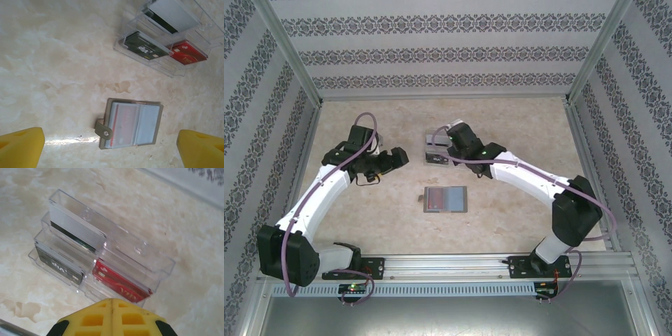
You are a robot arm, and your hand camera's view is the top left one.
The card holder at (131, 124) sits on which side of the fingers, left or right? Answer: From what I can see, right.
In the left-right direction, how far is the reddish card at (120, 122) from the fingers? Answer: 21 mm to the right.
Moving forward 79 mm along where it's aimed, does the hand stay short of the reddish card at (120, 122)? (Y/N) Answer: Y
